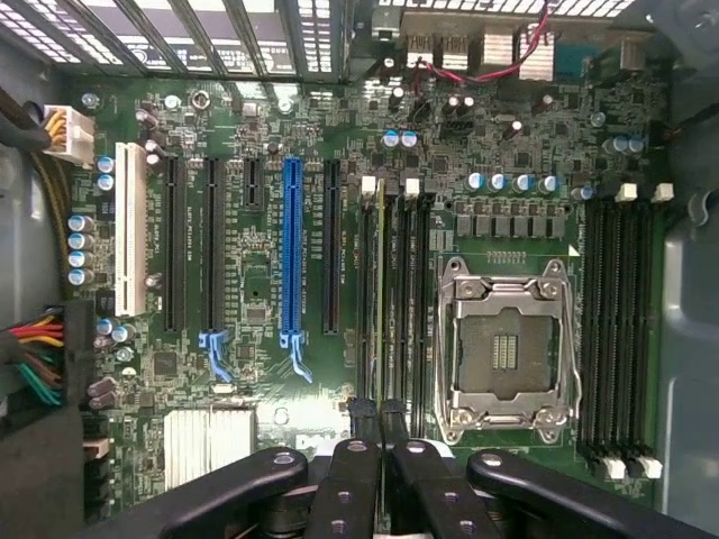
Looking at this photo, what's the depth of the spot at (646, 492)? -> 9.9 inches.
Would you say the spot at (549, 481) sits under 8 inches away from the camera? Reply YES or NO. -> YES.
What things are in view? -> Motherboard, processor socket, memory slots, expansion slots, cables, heatsink, black gripper
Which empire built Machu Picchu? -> The Inca Empire
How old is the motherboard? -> Can't tell from the photo
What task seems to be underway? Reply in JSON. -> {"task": "inserting or removing a memory module on a motherboard"}
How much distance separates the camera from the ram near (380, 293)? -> 8.9 inches.
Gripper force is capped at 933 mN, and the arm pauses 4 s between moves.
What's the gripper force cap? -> The gripper force is capped at 933 mN.
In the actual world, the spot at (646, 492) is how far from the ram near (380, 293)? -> 7.7 inches.
